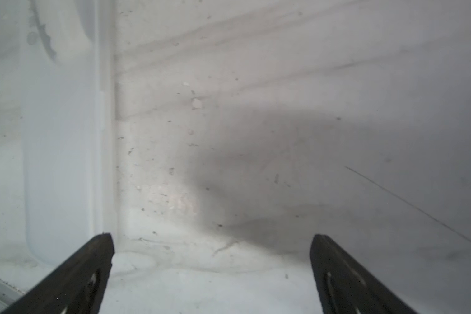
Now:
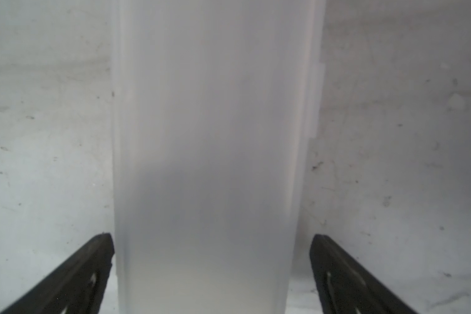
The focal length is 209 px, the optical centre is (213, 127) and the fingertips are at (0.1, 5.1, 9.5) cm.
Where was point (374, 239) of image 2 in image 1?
[169, 198]
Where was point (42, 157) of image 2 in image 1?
[8, 157]
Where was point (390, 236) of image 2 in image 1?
[178, 196]
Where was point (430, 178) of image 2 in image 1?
[192, 154]
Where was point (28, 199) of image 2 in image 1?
[1, 181]
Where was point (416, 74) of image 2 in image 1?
[172, 90]
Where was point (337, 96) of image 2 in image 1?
[134, 108]
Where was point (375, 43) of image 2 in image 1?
[148, 77]
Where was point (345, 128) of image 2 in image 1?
[141, 126]
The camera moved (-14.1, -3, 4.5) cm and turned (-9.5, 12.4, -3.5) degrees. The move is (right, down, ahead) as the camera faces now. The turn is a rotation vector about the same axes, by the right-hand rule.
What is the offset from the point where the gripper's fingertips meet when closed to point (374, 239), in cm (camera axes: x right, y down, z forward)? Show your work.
In image 1: (169, 198)
Lens distortion: small
Without the rotation = (169, 198) rotated by (9.5, -12.4, 3.5) degrees = (118, 160)
Disparity in x = 118 - 374 = -256 px
Pixels from centre = 118 - 213 = -95 px
Depth = (focal length * move right - pixels from centre * move ahead) / disparity = (209 * (-14.1) - (-95) * 4.5) / (-256) = (-2946.9 - (-427.5)) / (-256) = -2519.4 / (-256) = 9.8 cm
Right of the camera ~ 7.6 cm
Down from the camera ~ 4.9 cm
Offset = (right, down, depth) - fingertips = (7.6, 4.9, 9.8) - (0.1, 5.1, 9.5) = (7.5, -0.2, 0.3) cm
Between the fingers? no
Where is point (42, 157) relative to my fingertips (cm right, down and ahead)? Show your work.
In image 1: (8, 157)
Lens distortion: small
Without the rotation = (8, 157) rotated by (9.5, -12.4, 3.5) degrees = (-106, 108)
Disparity in x = -106 - 42 = -148 px
Pixels from centre = -106 - 213 = -319 px
Depth = (focal length * move right - pixels from centre * move ahead) / disparity = (209 * (-14.1) - (-319) * 4.5) / (-148) = (-2946.9 - (-1435.5)) / (-148) = -1511.4 / (-148) = 10.2 cm
Right of the camera = (x - centre x) * depth / focal length = (42 - 213) * 10.2 / 209 = -8.3 cm
Down from the camera = (y - centre y) * depth / focal length = (157 - 127) * 10.2 / 209 = 1.5 cm
Offset = (right, down, depth) - fingertips = (-8.3, 1.5, 10.2) - (0.1, 5.1, 9.5) = (-8.4, -3.6, 0.7) cm
Between the fingers? no
